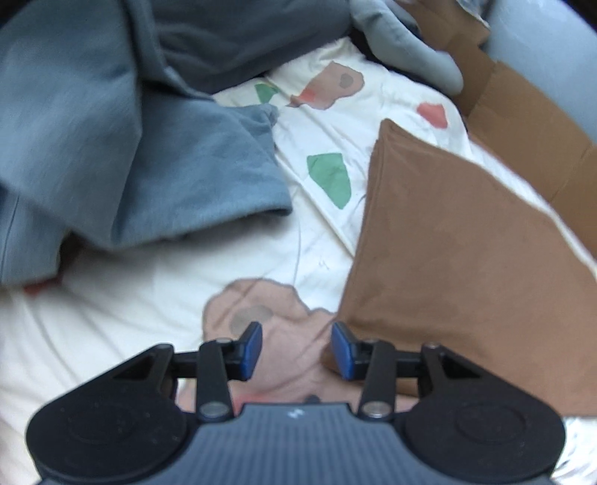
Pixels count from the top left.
Input: Please verify whether the lens is less than 110mm from pixel (318, 181).
A) No B) Yes
Output: A)
Input: What's the z-distance of pixel (511, 233) from the camera?
A) 399mm B) 563mm C) 283mm
Output: C)
Input: How far off is pixel (398, 47) from whoever took this picture?
A) 2080mm B) 338mm C) 1135mm D) 619mm
Output: B)
Input: How far back from the lens is pixel (253, 237)?
A) 219mm B) 141mm
Output: A)
Input: Tell me the distance between the camera and pixel (301, 152).
A) 764mm B) 459mm C) 166mm D) 276mm
Output: D)
